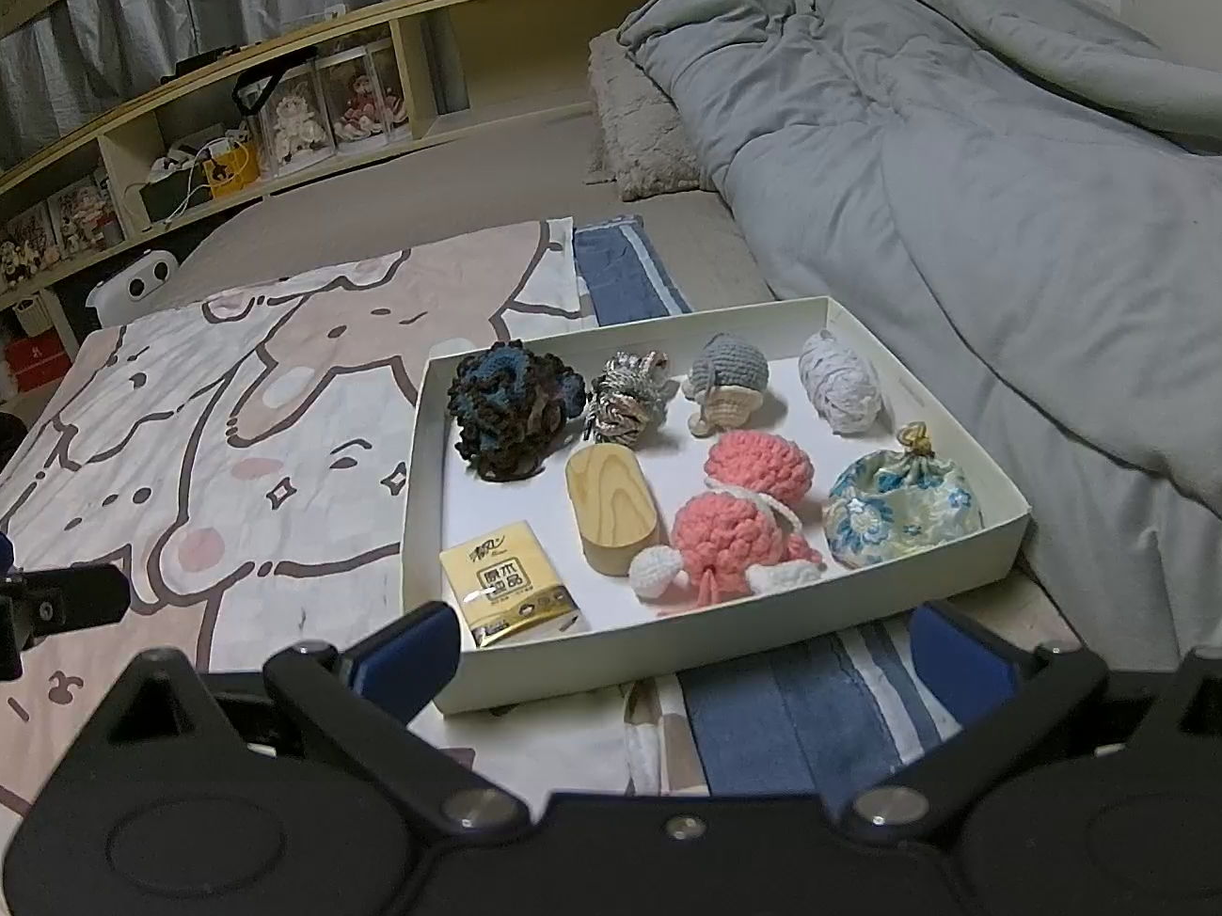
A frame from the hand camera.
> Measure the straight-line distance from the white yarn roll @ (841,383) to the grey crocheted toy @ (729,383). I need it in centimeters.
around 7.4cm
> Measure the straight-line distance from the wooden oval box @ (610,515) to the yellow tissue pack @ (508,589). I need it in centimeters.
around 7.3cm
> Measure the straight-line distance from the floral pouch @ (902,510) to the dark crocheted scrunchie @ (513,405). I need it in centimeters.
around 24.3cm
> Measure the straight-line distance from the blue striped towel @ (770,721) to the white shallow box @ (724,642). I need it in centimeters.
around 4.3cm
> Measure the straight-line distance from the rumpled grey duvet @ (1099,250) to the pillow @ (638,128). I need it in centimeters.
around 71.1cm
> Does the wooden oval box @ (610,515) have a width larger than 3.4cm?
yes
> I'm curious how wide the white yarn roll is. I need it in centimeters.
around 4.8cm
